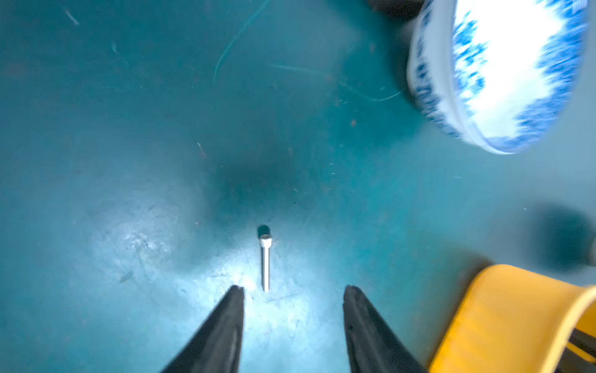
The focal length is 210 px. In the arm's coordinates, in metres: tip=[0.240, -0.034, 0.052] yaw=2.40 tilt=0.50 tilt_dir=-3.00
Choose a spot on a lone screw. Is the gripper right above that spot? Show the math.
Lone screw: pixel (265, 263)
Where the gripper would land: (273, 257)
Gap right in the image ≈ -0.005 m
Gap up in the image ≈ -0.003 m
Image right, in the arm's axes = (cos(yaw), sin(yaw)) = (cos(2.40), sin(2.40)) = (-0.737, 0.675)
Image up, in the arm's axes = (-sin(yaw), cos(yaw)) = (-0.675, -0.737)
Move = gap right × image right + gap up × image up = -0.005 × (-0.737, 0.675) + (-0.003) × (-0.675, -0.737) = (0.006, -0.001) m
New position = tip + move = (0.240, -0.034) + (0.006, -0.001) = (0.246, -0.035) m
Length of the move = √(0.006² + (-0.001)²) = 0.006 m
Lined up (within 0.02 m)? 0.006 < 0.02, so yes
